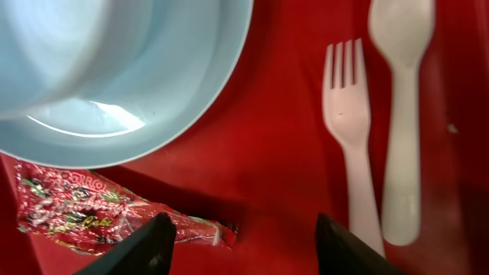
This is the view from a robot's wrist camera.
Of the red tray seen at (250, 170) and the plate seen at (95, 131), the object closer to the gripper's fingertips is the red tray.
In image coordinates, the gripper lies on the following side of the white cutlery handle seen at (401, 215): left.
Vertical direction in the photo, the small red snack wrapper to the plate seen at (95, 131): up.
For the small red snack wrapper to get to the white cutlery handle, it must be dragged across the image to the right.
